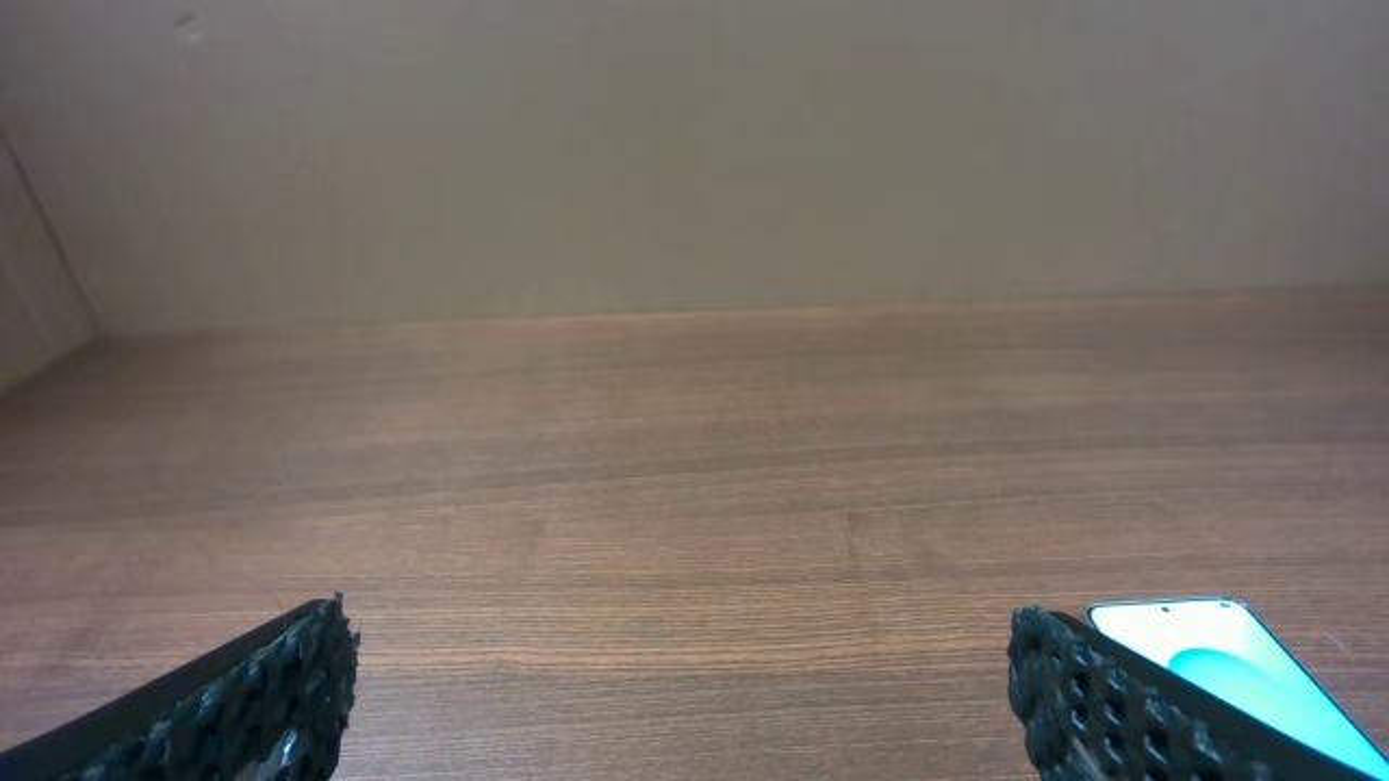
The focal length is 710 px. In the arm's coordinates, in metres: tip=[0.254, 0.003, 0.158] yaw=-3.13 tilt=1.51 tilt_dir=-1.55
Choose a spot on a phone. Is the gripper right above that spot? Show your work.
Phone: at (1203, 636)
Going straight down, the gripper lands: below the picture
Error right in the picture ≈ 0.206 m
Error up in the picture ≈ 0.139 m
Picture right, in the arm's axes = (cos(yaw), sin(yaw)) = (cos(-3.13), sin(-3.13)) = (-1.000, -0.012)
Picture up, in the arm's axes = (-sin(yaw), cos(yaw)) = (0.012, -1.000)
Move = error right × picture right + error up × picture up = 0.206 × (-1.000, -0.012) + 0.139 × (0.012, -1.000) = (-0.204, -0.141) m
Goal = tip + move = (0.254, 0.003) + (-0.204, -0.141) = (0.050, -0.138) m
Distance to move = √((-0.204)² + (-0.141)²) = 0.248 m
Lined up (within 0.02 m)? 0.248 ≥ 0.02, so no
